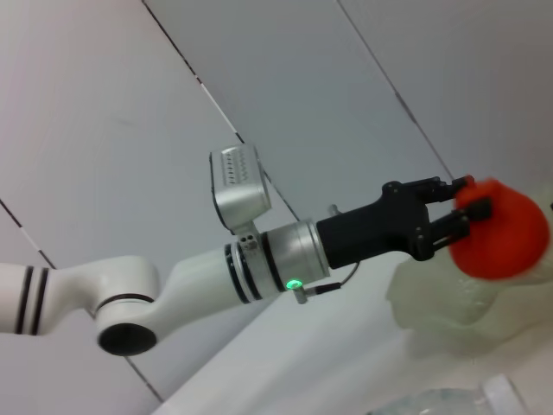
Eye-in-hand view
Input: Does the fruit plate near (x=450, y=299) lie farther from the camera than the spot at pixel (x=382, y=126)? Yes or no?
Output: no
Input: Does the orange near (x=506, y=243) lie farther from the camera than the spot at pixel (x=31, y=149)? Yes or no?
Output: no
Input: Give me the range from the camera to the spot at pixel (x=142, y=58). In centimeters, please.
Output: approximately 92.0 centimeters
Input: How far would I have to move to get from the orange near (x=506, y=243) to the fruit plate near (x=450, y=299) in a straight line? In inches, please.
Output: approximately 6.0 inches
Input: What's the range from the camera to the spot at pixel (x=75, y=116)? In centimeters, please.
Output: approximately 86.9 centimeters
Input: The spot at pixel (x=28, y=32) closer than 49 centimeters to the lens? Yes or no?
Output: no
